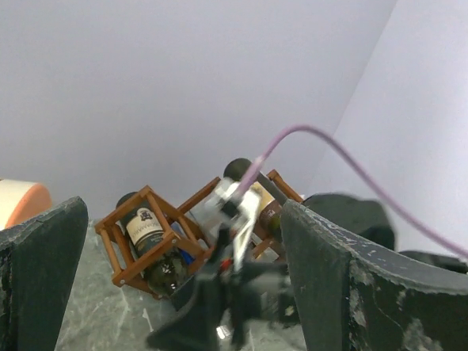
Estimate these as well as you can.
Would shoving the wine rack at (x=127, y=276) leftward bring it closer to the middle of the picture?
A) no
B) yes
A)
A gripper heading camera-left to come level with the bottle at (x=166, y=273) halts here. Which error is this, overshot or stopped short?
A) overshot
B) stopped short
B)
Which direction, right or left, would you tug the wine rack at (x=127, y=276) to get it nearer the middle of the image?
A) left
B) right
B)
